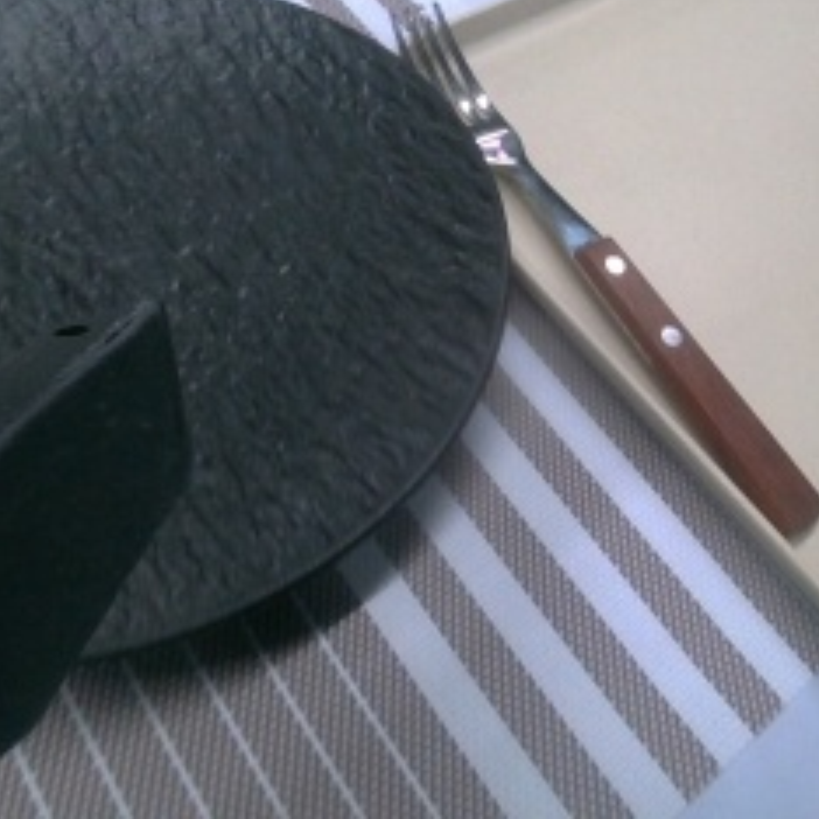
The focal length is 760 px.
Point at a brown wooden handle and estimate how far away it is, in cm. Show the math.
Location: (750, 456)
Edge pixels: (582, 246), (808, 527)
Apparent size = √((808 - 582)² + (527 - 246)²) = 361 px
Real size ≈ 10.2 cm
Depth = focal length × real size / apparent size = 760 × 10.2 / 361 = 21.5 cm
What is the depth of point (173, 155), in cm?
22.5
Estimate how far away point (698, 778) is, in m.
0.174
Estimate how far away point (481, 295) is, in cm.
20.2
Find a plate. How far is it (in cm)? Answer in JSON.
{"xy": [75, 148], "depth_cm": 22.2}
